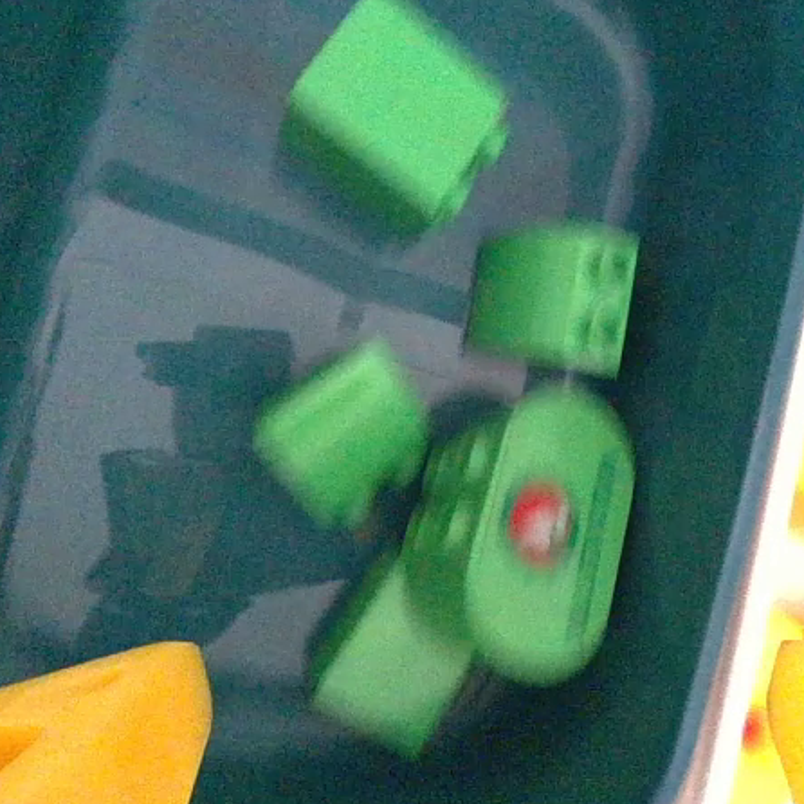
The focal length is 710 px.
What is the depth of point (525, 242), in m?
0.176
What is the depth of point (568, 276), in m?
0.168
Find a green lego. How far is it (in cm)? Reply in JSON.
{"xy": [397, 112], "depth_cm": 15.1}
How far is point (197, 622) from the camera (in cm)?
17.3
